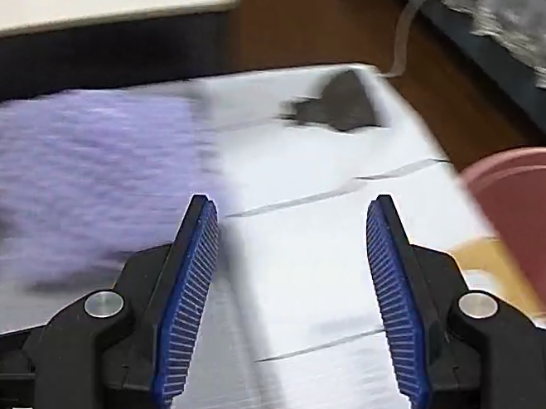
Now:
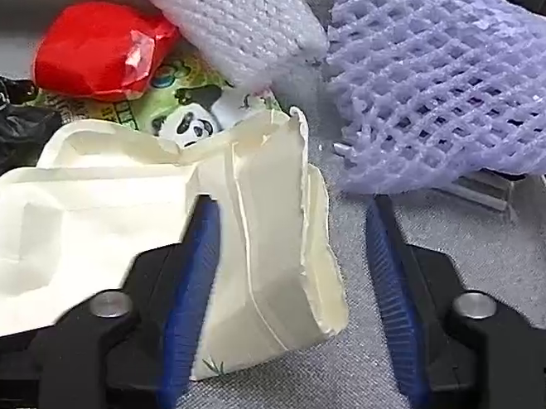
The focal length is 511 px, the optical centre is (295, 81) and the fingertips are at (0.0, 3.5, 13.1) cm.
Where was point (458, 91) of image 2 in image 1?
[84, 190]
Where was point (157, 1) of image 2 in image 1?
out of view
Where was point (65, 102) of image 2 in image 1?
out of view
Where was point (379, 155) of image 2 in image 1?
[39, 254]
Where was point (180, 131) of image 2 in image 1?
out of view
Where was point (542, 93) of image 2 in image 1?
[151, 175]
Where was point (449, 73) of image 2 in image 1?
[76, 176]
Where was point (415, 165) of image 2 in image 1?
[65, 257]
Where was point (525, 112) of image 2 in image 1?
[138, 196]
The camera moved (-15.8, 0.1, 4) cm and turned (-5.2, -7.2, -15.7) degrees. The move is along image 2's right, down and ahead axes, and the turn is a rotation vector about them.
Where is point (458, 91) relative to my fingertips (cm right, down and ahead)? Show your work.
Match in image 1: (84, 190)
Lens distortion: too large to triangulate
Depth by eye ≈ 21.9 cm
Right of the camera ≈ 7.2 cm
Down from the camera ≈ 0.5 cm
From the fingertips = (right, down, depth) - fingertips = (7.2, 0.5, 21.9) - (0.0, 3.5, 13.1) = (7.2, -3.0, 8.8) cm
Between the fingers? no
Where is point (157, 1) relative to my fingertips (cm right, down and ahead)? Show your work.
Match in image 1: out of view, so can't triangulate
Depth by eye ≈ 22.7 cm
Right of the camera ≈ -6.4 cm
Down from the camera ≈ -3.7 cm
From the fingertips = (right, down, depth) - fingertips = (-6.4, -3.7, 22.7) - (0.0, 3.5, 13.1) = (-6.4, -7.2, 9.6) cm
Between the fingers? no
